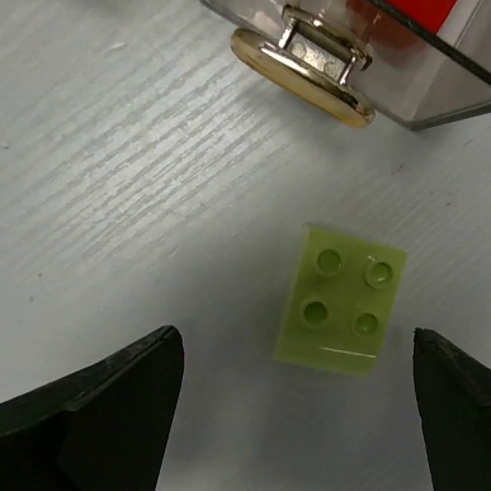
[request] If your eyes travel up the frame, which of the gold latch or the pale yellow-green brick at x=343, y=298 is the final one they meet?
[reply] the gold latch
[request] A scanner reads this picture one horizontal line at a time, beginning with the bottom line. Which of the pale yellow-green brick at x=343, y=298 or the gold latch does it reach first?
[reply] the pale yellow-green brick
